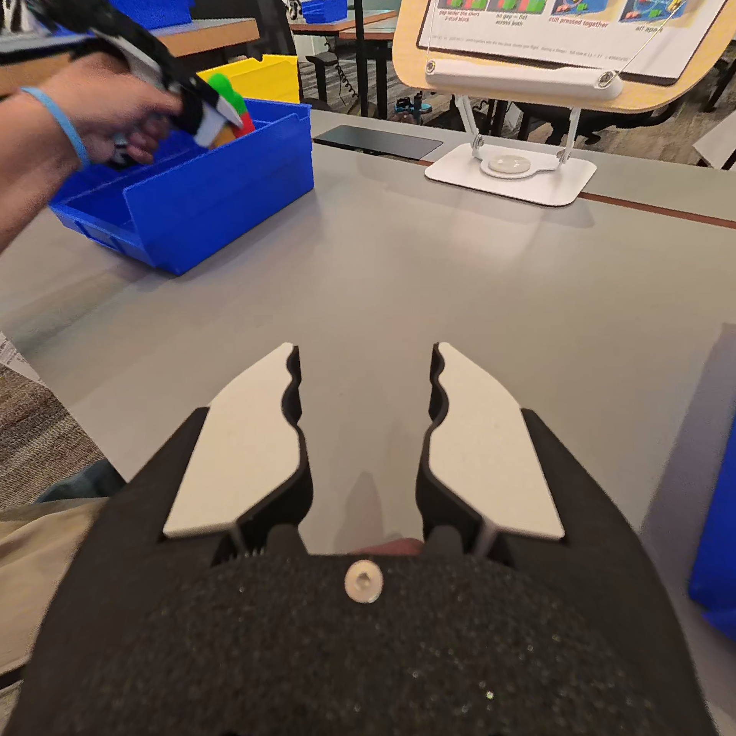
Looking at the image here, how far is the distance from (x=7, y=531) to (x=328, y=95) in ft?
14.32

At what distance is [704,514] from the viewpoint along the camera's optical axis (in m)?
0.18

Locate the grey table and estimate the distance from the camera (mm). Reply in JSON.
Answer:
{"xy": [438, 278], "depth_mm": 338}

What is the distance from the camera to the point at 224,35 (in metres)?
0.68

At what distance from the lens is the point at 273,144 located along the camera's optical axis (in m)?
0.39

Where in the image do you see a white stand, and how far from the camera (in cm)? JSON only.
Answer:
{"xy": [513, 175], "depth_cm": 46.3}

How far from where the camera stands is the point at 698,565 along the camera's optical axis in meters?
0.16

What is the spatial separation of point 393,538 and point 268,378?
5.54 inches

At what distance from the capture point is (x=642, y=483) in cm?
19.9

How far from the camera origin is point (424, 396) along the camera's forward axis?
24.9 cm

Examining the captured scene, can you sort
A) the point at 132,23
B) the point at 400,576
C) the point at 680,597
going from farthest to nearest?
the point at 132,23 → the point at 680,597 → the point at 400,576

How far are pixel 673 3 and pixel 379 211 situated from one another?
1.054 feet

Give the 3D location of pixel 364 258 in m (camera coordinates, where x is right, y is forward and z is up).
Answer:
(-0.004, 0.370, 0.131)

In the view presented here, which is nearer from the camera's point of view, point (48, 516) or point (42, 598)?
point (42, 598)

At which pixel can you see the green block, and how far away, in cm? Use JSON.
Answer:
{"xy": [227, 91], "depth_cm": 37.7}

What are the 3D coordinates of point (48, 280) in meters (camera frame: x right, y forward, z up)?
(-0.394, 0.382, 0.109)

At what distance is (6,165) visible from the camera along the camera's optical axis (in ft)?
0.83

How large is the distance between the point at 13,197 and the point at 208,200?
0.16m

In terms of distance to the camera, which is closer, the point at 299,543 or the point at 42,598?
the point at 299,543

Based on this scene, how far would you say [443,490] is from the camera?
0.07 meters
